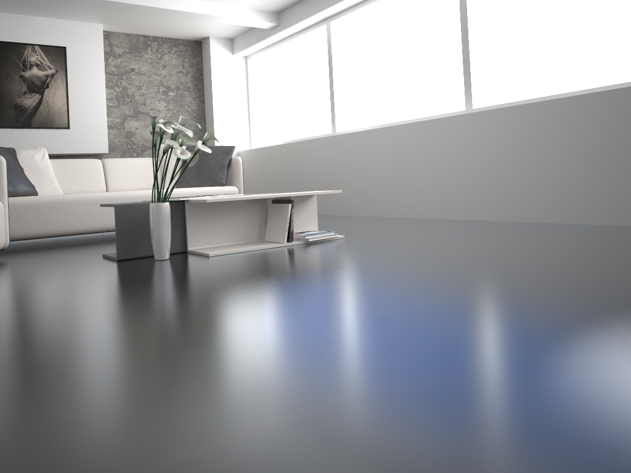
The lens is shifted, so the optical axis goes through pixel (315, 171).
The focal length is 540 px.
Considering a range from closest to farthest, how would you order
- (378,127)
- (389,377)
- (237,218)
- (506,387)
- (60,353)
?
1. (506,387)
2. (389,377)
3. (60,353)
4. (237,218)
5. (378,127)

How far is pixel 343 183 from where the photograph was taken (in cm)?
581

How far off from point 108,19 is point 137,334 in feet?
19.9

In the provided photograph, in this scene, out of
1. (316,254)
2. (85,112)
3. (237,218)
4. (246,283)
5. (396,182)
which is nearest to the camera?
(246,283)

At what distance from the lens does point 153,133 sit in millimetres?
2957

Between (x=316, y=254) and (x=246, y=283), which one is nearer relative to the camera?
(x=246, y=283)

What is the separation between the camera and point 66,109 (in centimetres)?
655

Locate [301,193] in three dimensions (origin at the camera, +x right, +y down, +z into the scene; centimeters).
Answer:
(-9, 14, 337)

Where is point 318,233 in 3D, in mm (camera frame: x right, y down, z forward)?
(22, 395, 3442)

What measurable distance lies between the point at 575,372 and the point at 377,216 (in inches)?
171

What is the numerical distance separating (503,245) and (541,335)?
1.62 metres

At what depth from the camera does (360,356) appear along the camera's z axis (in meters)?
1.18

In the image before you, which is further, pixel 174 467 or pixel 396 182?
pixel 396 182

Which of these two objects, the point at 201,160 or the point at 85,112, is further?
the point at 85,112

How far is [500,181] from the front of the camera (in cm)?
418

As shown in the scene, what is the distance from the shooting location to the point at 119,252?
301 centimetres

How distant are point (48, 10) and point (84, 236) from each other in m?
2.97

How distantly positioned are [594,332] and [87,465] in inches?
42.9

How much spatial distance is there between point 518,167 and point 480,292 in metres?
2.53

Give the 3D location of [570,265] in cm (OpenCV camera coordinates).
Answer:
(101, 37, 215)

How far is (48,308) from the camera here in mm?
1852

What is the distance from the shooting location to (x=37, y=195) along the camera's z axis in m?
4.48

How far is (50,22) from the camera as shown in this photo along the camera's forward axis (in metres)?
6.49
